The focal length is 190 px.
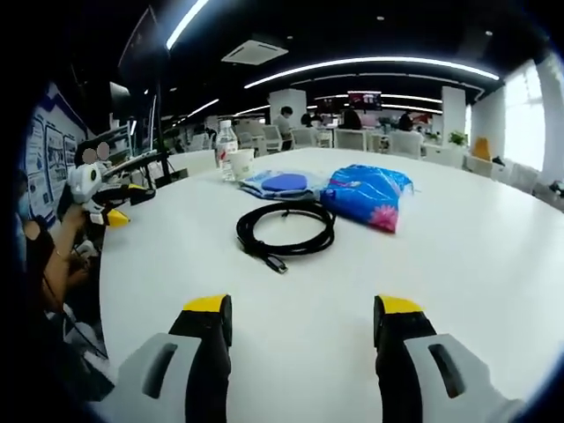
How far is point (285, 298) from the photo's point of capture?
15.3 cm

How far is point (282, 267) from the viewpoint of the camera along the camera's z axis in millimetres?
182

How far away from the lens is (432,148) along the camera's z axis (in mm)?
2189

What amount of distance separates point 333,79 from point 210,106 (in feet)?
12.24

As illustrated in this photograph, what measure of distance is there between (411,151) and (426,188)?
224.4 centimetres

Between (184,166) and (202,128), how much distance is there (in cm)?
403.6

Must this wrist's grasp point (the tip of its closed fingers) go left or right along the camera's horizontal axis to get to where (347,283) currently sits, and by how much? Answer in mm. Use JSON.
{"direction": "right", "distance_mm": 35}

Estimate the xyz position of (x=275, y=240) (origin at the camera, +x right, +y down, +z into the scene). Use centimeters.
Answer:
(-3.0, 3.3, 23.6)

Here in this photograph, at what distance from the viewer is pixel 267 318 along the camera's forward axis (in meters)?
0.13

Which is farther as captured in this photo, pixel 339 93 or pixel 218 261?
pixel 339 93

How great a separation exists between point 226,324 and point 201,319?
0.051ft

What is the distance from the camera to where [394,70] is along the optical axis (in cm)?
318.7

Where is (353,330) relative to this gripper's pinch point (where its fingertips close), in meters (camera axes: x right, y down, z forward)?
(0.031, 0.033, -0.009)

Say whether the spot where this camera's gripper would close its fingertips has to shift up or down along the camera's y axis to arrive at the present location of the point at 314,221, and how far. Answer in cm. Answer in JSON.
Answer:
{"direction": "up", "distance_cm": 4.4}

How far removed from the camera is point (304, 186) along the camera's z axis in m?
0.38

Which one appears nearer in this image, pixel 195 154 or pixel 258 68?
pixel 195 154

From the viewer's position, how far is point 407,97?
370.1 centimetres

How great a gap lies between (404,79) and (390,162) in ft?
16.80

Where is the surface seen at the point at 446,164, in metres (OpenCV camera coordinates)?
(2.333, -0.786, 2.185)

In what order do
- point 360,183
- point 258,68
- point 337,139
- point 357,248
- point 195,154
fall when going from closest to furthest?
point 357,248 < point 360,183 < point 195,154 < point 337,139 < point 258,68

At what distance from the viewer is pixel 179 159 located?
173.6 centimetres

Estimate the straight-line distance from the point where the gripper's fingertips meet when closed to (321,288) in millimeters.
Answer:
38

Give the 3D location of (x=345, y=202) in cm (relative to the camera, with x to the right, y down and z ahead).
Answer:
(7.1, -1.8, 27.3)

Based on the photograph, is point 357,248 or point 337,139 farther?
point 337,139

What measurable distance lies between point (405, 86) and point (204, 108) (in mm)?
5943

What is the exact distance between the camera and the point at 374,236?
23.1 centimetres

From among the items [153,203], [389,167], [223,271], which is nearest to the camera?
[223,271]
